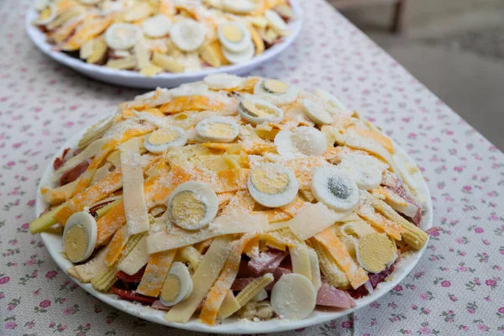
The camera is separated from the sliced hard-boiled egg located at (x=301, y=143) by 67.4 centimeters.
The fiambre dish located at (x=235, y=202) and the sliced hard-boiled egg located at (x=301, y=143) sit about 9.5 centimeters from each other.
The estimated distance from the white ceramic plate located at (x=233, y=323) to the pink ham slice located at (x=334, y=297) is 8.2 centimeters.
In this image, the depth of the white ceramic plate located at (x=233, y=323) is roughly 57.8 centimeters.
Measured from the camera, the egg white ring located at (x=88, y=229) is 62.3 centimeters away.
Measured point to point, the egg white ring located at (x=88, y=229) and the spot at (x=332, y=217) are 20.2 centimeters apart.
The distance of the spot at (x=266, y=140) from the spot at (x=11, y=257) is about 26.0 centimeters.
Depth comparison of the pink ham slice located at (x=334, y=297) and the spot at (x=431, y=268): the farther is the spot at (x=431, y=268).
